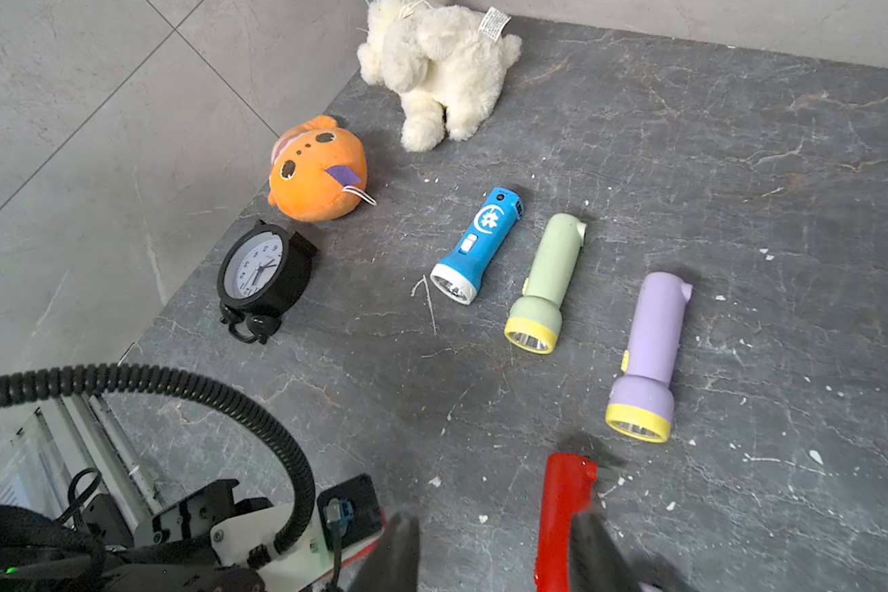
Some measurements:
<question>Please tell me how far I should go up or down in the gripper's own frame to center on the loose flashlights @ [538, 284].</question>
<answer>down: 4.1 inches</answer>
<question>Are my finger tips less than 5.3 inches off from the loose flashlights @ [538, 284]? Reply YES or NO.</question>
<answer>NO</answer>
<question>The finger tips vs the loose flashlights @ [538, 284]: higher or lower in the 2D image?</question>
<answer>lower</answer>
